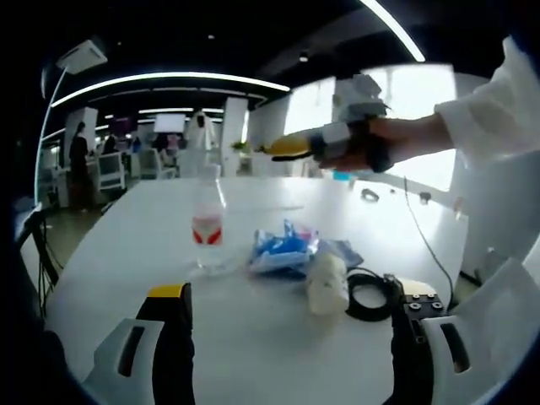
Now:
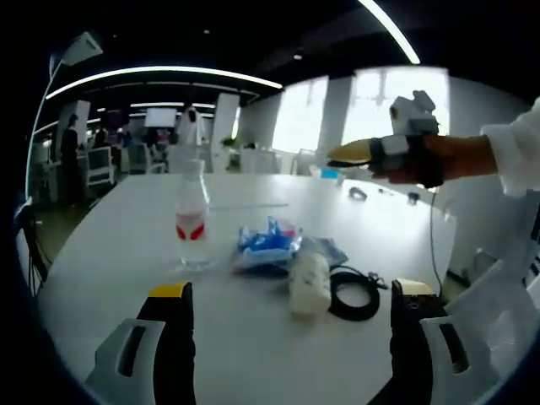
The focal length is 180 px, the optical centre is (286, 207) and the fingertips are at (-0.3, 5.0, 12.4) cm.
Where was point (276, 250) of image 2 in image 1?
[293, 253]
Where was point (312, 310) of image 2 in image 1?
[331, 312]
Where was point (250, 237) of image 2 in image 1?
[266, 240]
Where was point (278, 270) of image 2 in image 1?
[295, 273]
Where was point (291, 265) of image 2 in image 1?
[309, 268]
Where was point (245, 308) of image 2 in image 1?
[263, 311]
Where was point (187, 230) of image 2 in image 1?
[204, 235]
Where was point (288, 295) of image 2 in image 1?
[306, 298]
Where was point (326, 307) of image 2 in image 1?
[344, 309]
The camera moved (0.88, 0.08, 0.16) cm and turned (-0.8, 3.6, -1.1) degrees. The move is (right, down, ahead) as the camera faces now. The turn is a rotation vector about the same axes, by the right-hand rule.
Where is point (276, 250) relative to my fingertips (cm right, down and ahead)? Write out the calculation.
Match in image 1: (293, 253)
Lens distortion: small
Corrected for the turn = (293, 253) rotated by (0.8, -3.6, 1.1) degrees = (281, 250)
Shift in x = 281 - 276 = 5 px, too small to triangulate
Depth ≈ 24.7 cm
Right of the camera ≈ -1.5 cm
Down from the camera ≈ 6.0 cm
Offset = (right, down, depth) - fingertips = (-1.5, 6.0, 24.7) - (-0.3, 5.0, 12.4) = (-1.2, 1.0, 12.3) cm
Would closing now pinch that exact spot? no
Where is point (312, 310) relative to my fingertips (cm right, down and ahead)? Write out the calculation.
Match in image 1: (331, 312)
Lens distortion: too large to triangulate
Depth ≈ 20.4 cm
Right of the camera ≈ 3.3 cm
Down from the camera ≈ 13.3 cm
Offset = (right, down, depth) - fingertips = (3.3, 13.3, 20.4) - (-0.3, 5.0, 12.4) = (3.6, 8.3, 8.0) cm
Would closing now pinch that exact spot? no
